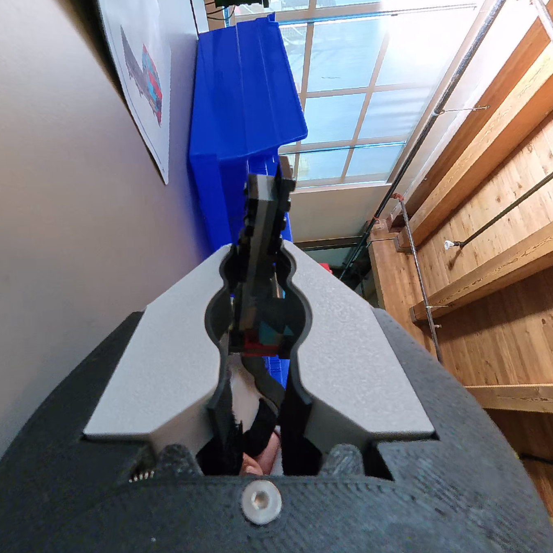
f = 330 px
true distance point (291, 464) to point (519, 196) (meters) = 4.12
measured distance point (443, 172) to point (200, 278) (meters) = 5.06
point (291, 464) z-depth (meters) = 0.25
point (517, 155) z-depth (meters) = 3.43
